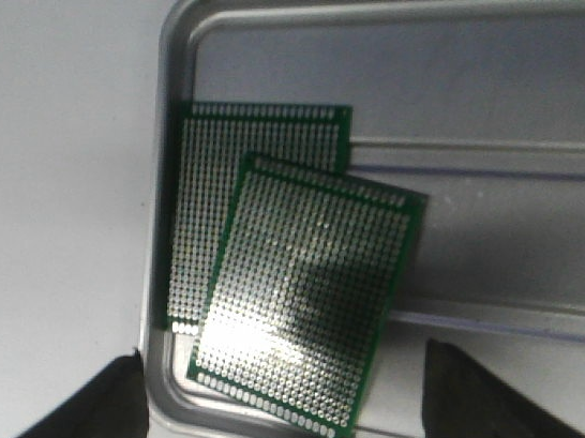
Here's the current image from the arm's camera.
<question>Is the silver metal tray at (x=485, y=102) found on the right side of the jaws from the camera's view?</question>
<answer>yes</answer>
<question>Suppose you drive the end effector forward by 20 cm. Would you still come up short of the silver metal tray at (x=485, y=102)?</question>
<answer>no</answer>
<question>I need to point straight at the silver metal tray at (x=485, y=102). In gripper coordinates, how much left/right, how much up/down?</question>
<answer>right: 6.0 cm, up: 5.5 cm</answer>
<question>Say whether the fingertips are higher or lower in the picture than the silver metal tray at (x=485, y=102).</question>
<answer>lower</answer>
